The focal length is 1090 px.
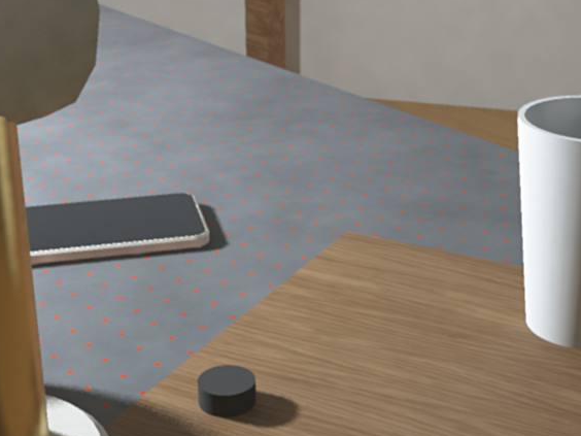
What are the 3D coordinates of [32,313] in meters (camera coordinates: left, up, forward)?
(0.087, -0.032, 0.371)

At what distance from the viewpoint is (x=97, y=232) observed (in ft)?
2.140

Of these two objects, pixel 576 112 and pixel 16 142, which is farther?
pixel 576 112

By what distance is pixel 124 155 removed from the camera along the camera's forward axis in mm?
804

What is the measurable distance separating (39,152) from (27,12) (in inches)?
19.94

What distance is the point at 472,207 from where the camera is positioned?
2.310 ft

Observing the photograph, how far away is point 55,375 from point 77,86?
0.680ft

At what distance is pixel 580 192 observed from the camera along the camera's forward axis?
1.621 feet

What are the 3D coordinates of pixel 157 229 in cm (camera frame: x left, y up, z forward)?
(8.0, -0.7, 65.6)

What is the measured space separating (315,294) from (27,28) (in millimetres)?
302

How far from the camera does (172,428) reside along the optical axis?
1.554ft

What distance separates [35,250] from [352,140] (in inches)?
11.42

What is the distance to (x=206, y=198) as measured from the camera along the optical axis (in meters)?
0.723

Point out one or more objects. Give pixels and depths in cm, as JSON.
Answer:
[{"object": "phone", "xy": [114, 228], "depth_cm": 65.8}, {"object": "cap", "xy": [227, 391], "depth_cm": 47.9}]

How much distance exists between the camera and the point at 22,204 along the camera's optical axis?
1.174 ft

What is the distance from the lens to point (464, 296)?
58.6cm

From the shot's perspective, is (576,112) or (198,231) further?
(198,231)
